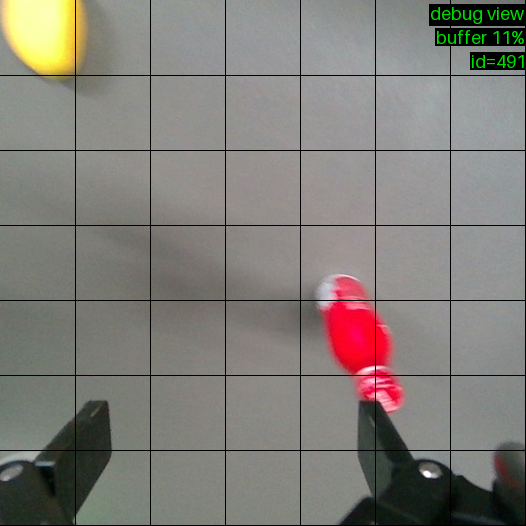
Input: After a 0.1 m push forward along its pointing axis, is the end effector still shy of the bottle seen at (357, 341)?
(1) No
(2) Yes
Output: 2
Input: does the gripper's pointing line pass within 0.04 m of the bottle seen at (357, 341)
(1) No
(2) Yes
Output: 1
